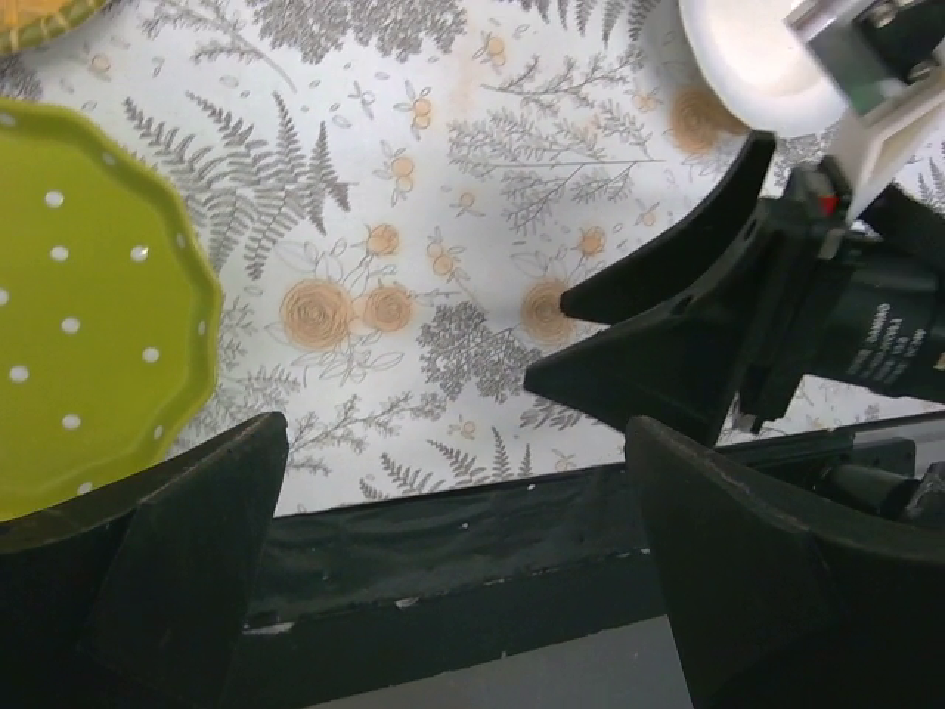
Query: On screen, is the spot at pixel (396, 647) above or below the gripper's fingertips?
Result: In the picture, the spot at pixel (396, 647) is below the gripper's fingertips.
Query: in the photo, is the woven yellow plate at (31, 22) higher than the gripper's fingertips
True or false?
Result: True.
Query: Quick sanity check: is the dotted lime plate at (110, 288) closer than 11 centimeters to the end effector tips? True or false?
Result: False.
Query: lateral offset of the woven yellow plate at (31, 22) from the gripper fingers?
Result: From here, 18.9 centimeters to the left.
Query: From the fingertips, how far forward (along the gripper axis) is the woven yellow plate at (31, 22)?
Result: Around 19.2 centimeters to go.
